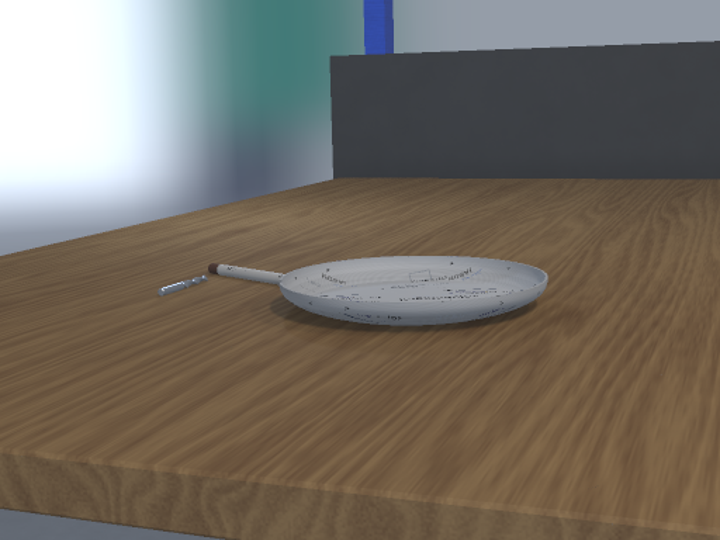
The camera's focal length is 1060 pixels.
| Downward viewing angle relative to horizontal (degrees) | 10 degrees |
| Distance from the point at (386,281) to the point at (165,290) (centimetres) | 18 centimetres |
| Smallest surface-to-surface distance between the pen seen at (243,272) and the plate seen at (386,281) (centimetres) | 1 centimetre |
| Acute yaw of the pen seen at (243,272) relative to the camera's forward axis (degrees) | 45 degrees |
